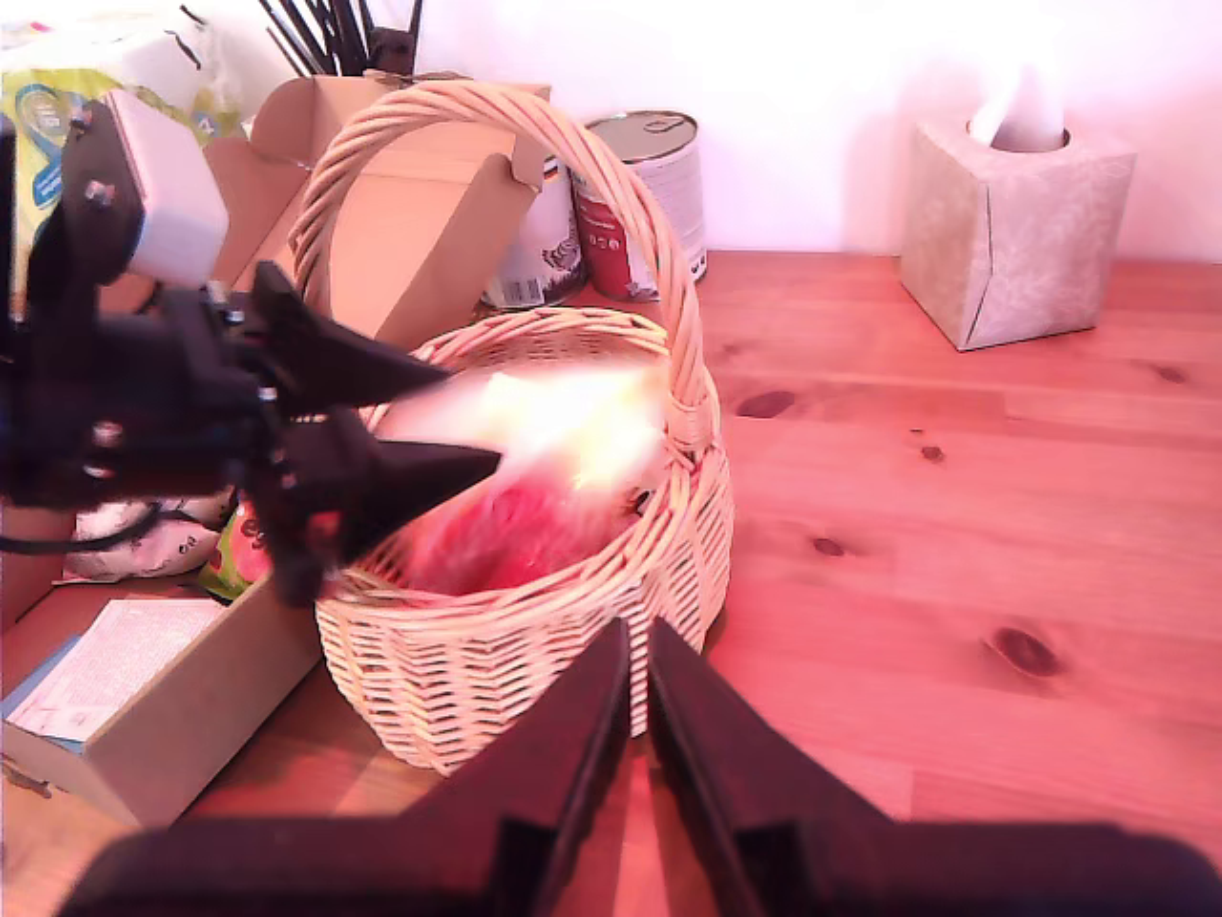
1. Does the tissue box at pixel (1011, 232) measure less than 2 inches from side to side?
no
2. which is deeper the tissue box at pixel (1011, 232) or the yellow bag at pixel (545, 411)
tissue box
3. Could you estimate how far the basket at pixel (516, 669) is from the camera (inches)? No need to be exact. Digits only.
13
4. In three-dimensional space, how far apart are the basket at pixel (516, 669) and the tissue box at pixel (1011, 232) (inches)? No need to be exact. Digits only.
16
